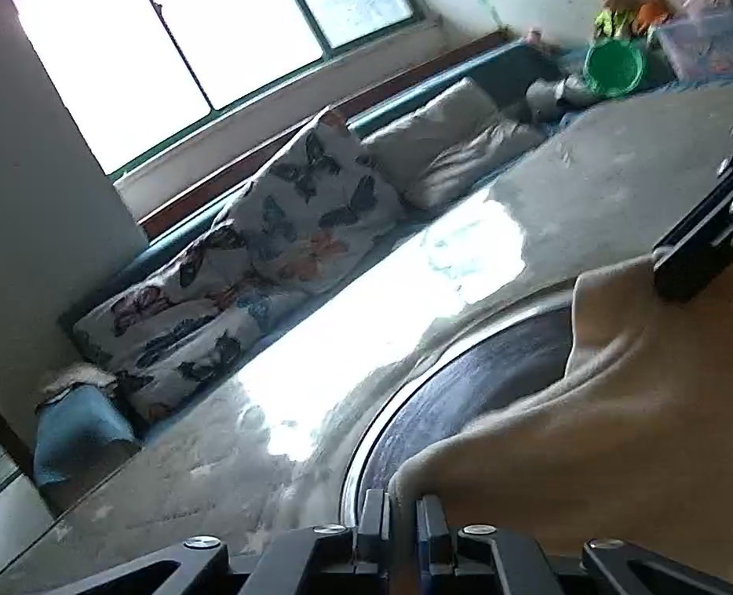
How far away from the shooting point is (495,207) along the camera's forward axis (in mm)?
587

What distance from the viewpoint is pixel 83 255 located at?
179.6cm

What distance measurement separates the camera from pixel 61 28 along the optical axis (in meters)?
2.252

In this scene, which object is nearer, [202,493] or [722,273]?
[722,273]

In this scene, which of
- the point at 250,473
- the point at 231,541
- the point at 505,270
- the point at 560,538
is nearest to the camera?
the point at 560,538

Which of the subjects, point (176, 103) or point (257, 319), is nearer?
point (257, 319)

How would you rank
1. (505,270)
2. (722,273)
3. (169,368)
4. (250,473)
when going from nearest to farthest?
(722,273), (250,473), (505,270), (169,368)

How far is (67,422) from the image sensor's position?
1.175 meters

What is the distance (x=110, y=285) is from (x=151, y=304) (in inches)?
8.74

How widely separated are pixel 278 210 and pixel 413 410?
1566mm

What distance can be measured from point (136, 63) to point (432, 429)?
8.848 feet

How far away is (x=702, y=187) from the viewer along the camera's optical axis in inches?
15.88

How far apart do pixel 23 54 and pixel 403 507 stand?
2.106m

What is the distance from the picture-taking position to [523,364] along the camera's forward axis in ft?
1.054

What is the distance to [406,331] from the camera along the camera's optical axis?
43.3cm

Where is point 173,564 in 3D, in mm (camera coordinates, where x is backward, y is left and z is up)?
(-83, 32, -42)

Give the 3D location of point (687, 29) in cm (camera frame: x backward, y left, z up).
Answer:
(-168.4, -109.8, 98.5)

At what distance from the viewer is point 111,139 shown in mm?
2453

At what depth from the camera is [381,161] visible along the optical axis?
200.8 cm

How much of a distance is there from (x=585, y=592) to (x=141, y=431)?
5.052ft

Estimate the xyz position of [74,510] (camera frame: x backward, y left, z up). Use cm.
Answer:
(-44.7, 26.3, -18.1)

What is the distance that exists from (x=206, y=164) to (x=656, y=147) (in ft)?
7.484

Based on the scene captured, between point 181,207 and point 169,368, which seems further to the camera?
point 181,207
